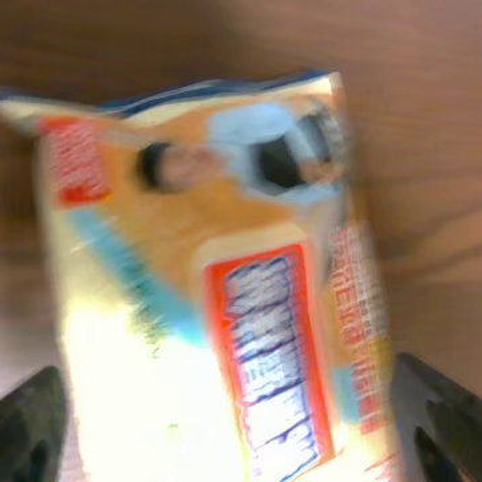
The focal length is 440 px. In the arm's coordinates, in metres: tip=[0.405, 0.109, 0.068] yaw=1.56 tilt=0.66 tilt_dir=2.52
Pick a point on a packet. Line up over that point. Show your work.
Packet: pixel (225, 347)
Where the gripper would land: (165, 367)
Error right in the picture: about 0.019 m
Error up in the picture: about 0.005 m
Picture right, in the arm's axes = (cos(yaw), sin(yaw)) = (cos(1.56), sin(1.56)) = (0.011, 1.000)
Picture up, in the arm's axes = (-sin(yaw), cos(yaw)) = (-1.000, 0.011)
Move = error right * picture right + error up * picture up = 0.019 * (0.011, 1.000) + 0.005 * (-1.000, 0.011) = (-0.005, 0.019) m
Target = tip + move = (0.405, 0.109) + (-0.005, 0.019) = (0.400, 0.128) m
Length of the move = sqrt((-0.005)^2 + 0.019^2) = 0.01965 m
Already lined up (within 0.02 m)? 0.01965 < 0.02, so yes
